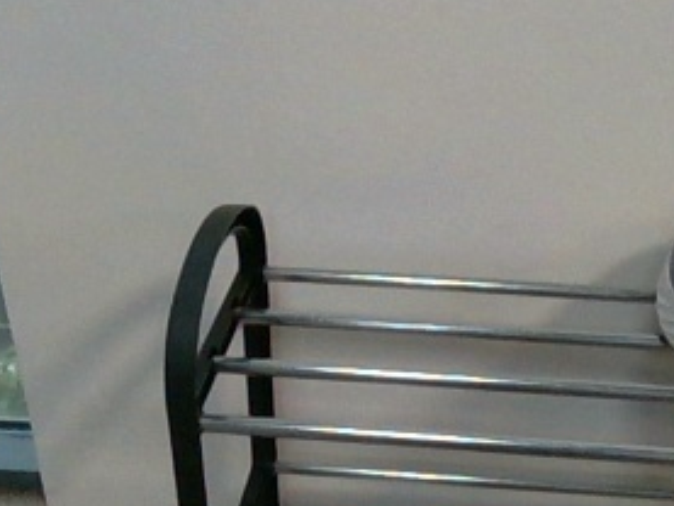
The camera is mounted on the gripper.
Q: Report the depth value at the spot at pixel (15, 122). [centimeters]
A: 61.9 cm.
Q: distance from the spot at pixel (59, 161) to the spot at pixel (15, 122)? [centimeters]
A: 3.3 cm.
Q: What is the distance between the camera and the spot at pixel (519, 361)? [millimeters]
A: 622 mm.
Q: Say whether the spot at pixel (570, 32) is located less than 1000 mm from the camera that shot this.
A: Yes.
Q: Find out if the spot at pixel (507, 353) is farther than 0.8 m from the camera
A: No.
